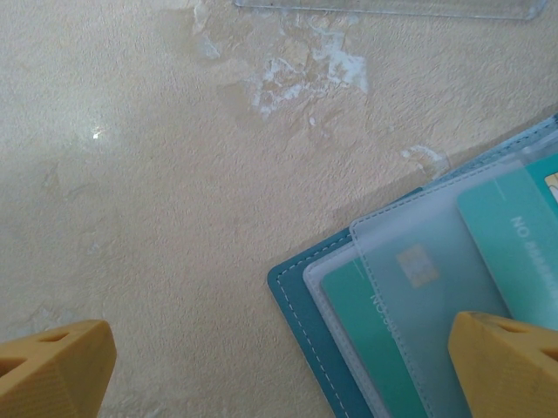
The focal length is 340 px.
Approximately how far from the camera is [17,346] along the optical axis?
76 millimetres

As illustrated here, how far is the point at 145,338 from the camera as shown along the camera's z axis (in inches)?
4.83

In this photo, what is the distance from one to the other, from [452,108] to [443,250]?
0.048 metres

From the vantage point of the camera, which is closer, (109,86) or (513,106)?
(513,106)

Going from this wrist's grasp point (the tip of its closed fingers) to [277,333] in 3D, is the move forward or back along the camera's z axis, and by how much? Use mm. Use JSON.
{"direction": "forward", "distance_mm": 20}

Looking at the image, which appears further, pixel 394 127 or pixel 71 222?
pixel 71 222

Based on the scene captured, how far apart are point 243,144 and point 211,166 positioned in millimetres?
15

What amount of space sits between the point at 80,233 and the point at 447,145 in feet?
0.454

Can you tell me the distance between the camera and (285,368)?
112 millimetres

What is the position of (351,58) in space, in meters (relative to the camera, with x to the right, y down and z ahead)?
(0.027, -0.052, 0.120)

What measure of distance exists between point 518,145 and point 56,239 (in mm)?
169

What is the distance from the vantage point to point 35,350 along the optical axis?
0.242 ft

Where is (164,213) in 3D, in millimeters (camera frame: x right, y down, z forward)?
(-42, 3, 127)

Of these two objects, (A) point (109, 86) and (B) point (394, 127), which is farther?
(A) point (109, 86)

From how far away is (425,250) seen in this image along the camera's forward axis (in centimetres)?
10.0

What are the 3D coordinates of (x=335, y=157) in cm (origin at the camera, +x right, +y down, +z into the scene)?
(2.0, -1.7, 11.7)

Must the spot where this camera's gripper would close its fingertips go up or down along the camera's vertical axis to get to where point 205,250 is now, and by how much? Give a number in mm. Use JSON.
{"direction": "up", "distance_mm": 19}

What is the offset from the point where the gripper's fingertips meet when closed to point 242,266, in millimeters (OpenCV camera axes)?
(-12, -14, 25)

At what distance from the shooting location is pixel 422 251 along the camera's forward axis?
0.327ft

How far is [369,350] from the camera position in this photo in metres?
0.099

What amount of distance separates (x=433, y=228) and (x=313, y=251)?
3.7cm

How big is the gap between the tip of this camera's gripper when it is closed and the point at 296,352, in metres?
0.023

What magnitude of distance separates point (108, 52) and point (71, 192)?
60mm

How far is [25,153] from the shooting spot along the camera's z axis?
143 mm

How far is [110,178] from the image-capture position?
0.133 m
